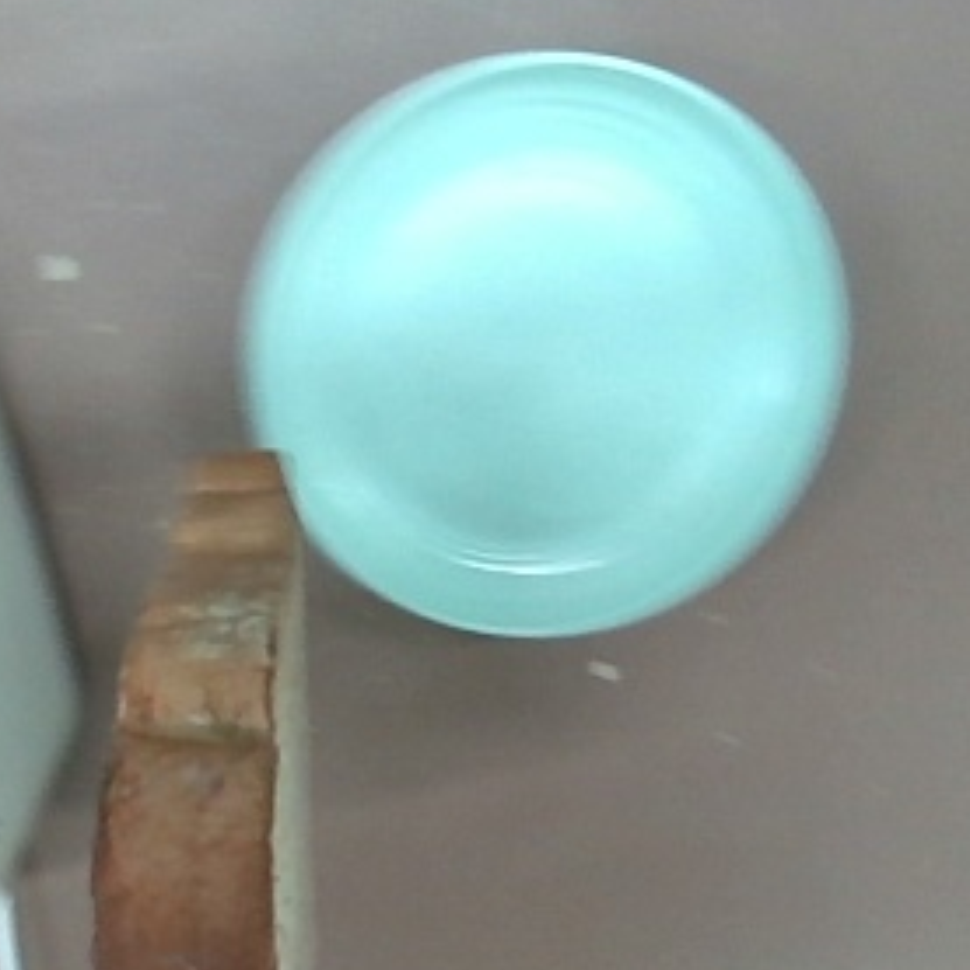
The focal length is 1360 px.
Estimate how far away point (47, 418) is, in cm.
50.1
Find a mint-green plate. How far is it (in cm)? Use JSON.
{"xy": [548, 309], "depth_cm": 47.5}
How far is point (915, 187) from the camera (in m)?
0.461
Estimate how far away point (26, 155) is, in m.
0.469
